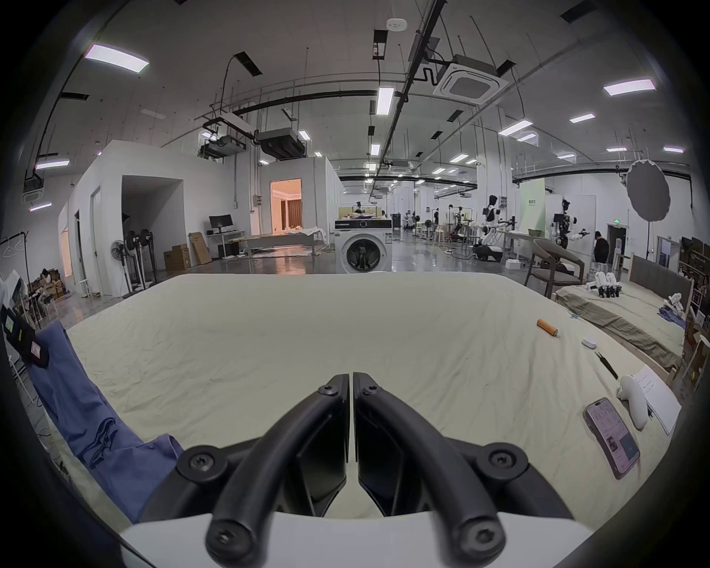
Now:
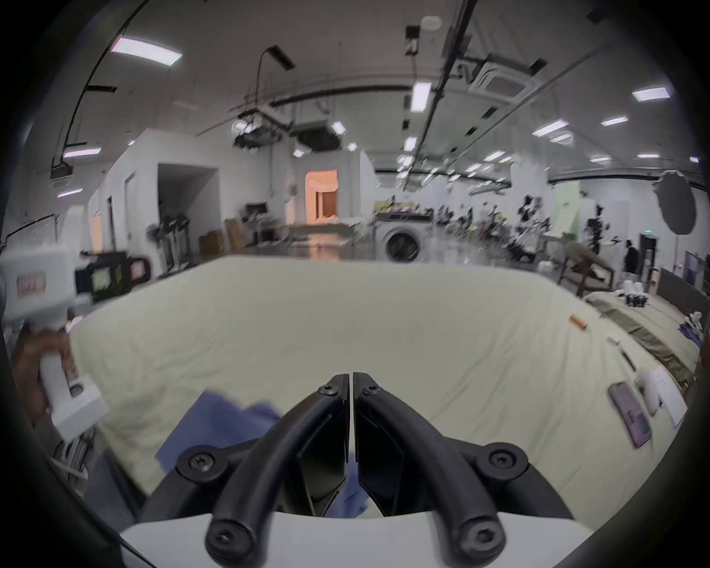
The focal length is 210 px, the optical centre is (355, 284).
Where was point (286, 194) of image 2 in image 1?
[251, 204]
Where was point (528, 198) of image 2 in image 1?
[493, 198]
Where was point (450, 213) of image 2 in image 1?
[417, 217]
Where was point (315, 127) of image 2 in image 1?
[280, 135]
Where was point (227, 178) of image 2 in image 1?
[191, 190]
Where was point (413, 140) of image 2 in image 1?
[377, 145]
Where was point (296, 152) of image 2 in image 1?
[261, 161]
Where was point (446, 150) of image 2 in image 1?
[412, 155]
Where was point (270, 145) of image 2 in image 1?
[235, 154]
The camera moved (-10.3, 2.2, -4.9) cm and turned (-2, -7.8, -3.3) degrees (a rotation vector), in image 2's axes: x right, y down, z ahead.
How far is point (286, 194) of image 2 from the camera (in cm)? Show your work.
Match in image 1: (251, 204)
Lens distortion: too large to triangulate
Depth: about 637.2 cm
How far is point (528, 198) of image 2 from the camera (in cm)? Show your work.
Match in image 1: (493, 198)
Lens distortion: too large to triangulate
Depth: about 347.7 cm
